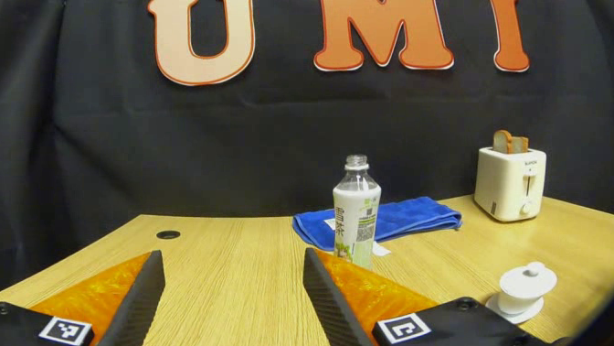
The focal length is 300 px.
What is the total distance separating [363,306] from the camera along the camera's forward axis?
0.106m

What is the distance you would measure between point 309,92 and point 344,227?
1.484 feet

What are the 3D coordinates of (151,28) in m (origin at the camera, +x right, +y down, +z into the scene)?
(-0.420, -0.456, 0.637)

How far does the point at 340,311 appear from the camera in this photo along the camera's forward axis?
102 mm

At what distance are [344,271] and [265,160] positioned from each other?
2.029ft

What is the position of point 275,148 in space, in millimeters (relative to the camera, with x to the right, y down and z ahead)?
(-79, -69, 732)

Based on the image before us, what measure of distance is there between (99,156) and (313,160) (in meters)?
0.607

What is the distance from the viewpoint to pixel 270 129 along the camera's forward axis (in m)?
0.719

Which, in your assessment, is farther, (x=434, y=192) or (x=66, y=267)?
(x=434, y=192)

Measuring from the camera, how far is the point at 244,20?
650mm

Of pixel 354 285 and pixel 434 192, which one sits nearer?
pixel 354 285

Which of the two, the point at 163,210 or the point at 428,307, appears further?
the point at 163,210

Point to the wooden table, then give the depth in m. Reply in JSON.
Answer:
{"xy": [230, 344], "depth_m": 0.285}

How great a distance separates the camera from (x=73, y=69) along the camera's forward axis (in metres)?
0.623

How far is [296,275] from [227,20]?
69.4cm

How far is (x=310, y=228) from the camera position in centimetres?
65.8

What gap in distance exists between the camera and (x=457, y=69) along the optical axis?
72.1 centimetres

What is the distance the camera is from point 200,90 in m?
0.680
